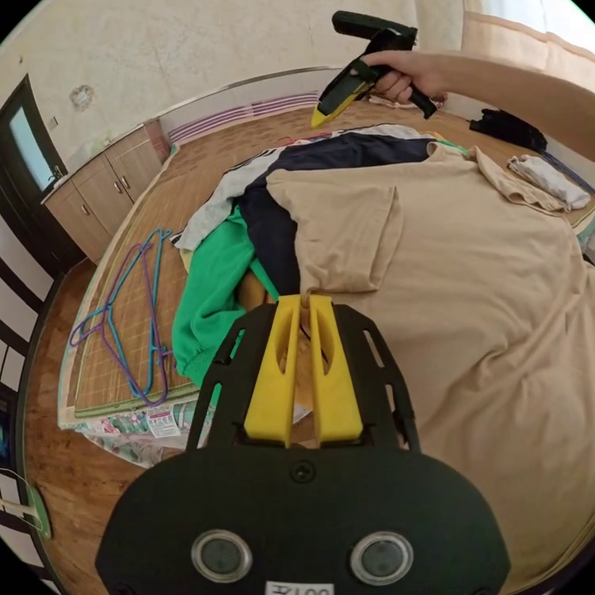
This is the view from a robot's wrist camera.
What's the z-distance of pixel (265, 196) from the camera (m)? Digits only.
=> 0.354
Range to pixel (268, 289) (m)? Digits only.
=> 0.242
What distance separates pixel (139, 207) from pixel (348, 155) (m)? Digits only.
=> 0.894
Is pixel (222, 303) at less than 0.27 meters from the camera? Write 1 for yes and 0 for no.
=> 1
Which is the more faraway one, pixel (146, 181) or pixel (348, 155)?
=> pixel (146, 181)
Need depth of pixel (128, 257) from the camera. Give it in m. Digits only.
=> 0.541
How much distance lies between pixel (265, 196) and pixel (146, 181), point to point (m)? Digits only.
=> 1.695
